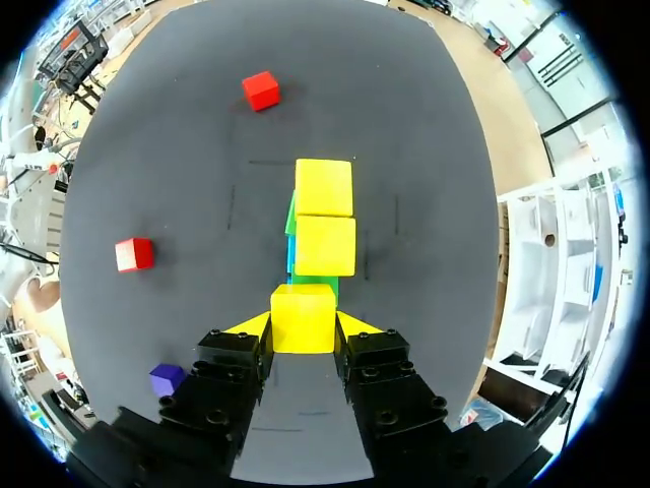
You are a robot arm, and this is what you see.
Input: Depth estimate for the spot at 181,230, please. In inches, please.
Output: Its depth is about 7.3 in.
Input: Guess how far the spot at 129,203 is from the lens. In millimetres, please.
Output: I'd estimate 182 mm.
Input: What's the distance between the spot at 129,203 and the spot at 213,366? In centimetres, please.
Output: That's roughly 22.8 cm.
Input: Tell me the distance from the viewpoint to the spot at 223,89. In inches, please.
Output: The depth is 7.9 in.
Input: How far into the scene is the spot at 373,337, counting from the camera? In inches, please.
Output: Somewhere near 3.1 in.
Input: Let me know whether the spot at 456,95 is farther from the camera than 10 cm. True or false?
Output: true
